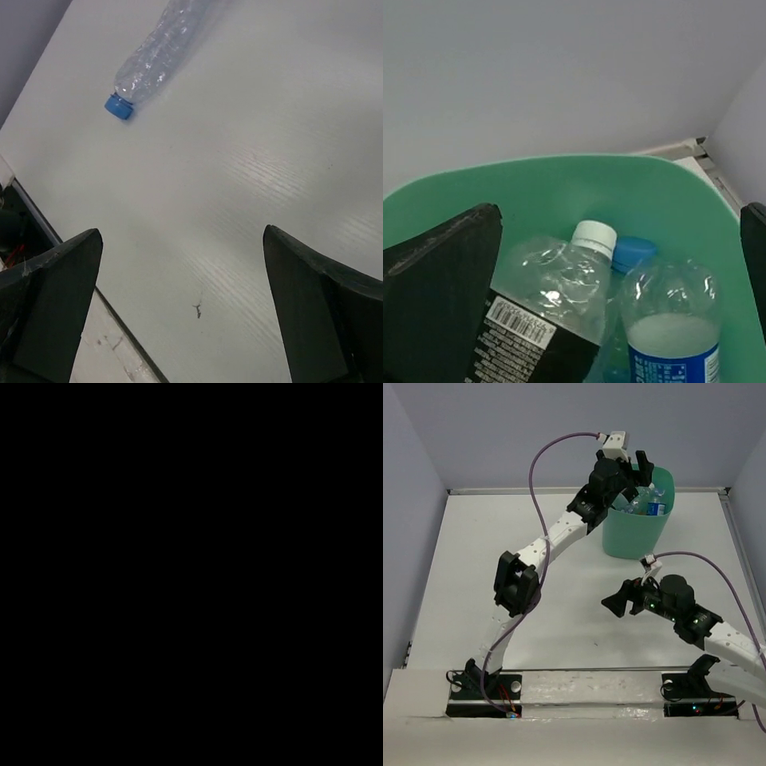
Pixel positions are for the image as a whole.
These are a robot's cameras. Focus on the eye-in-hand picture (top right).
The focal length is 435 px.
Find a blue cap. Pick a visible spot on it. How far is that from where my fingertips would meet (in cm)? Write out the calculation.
Where the fingertips would meet: at (620, 209), depth ≈ 14.9 cm
Blue cap: at (634, 250), depth ≈ 29.7 cm
Forward = object depth - fingertip depth = 29.7 - 14.9 = 14.8 cm
Right of the fingertips ≈ 0.4 cm
Down from the fingertips ≈ 4.4 cm
Total distance = sqrt(forward^2 + right^2 + down^2) = sqrt(14.8^2 + 0.4^2 + 4.4^2) = 15.4 cm
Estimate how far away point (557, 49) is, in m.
0.417
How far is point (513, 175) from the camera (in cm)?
23.3
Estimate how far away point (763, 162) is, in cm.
66.3
